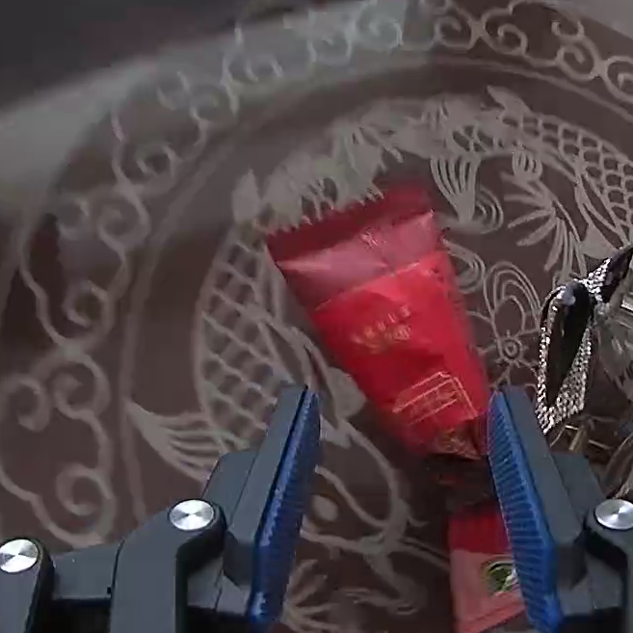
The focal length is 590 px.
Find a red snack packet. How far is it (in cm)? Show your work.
Position in the image: (369, 270)
Opposite edges: (343, 209), (435, 453)
Span in pixels = sqrt((435 - 343)**2 + (453 - 209)**2) = 261 px
Actual span ~ 6.1 cm
Distance from the camera = focal length * actual span / span in pixels = 590 * 6.1 / 261 = 13.8 cm
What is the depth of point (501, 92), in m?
0.220
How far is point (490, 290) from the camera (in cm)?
18.4
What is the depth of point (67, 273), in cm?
17.0
